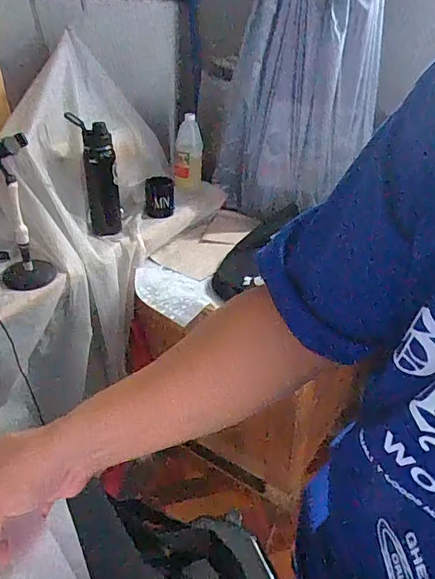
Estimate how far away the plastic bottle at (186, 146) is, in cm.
148.9
